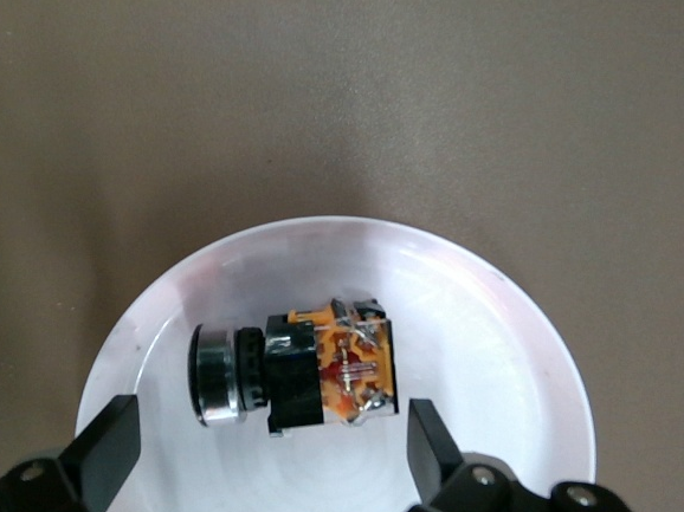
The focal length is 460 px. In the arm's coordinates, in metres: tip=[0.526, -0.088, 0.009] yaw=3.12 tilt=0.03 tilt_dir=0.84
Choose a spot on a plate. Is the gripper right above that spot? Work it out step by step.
Plate: at (479, 350)
Spot straight below the gripper: (278, 409)
Error right in the image: about 0.075 m
Error up in the image: about 0.019 m
Image right, in the arm's axes = (cos(yaw), sin(yaw)) = (cos(3.12), sin(3.12)) = (-1.000, 0.022)
Image up, in the arm's axes = (-sin(yaw), cos(yaw)) = (-0.022, -1.000)
Move = error right * image right + error up * image up = 0.075 * (-1.000, 0.022) + 0.019 * (-0.022, -1.000) = (-0.075, -0.017) m
Goal = tip + move = (0.526, -0.088) + (-0.075, -0.017) = (0.451, -0.105) m
Length of the move = sqrt((-0.075)^2 + (-0.017)^2) = 0.077 m
Lined up (within 0.02 m)? 0.077 >= 0.02, so no
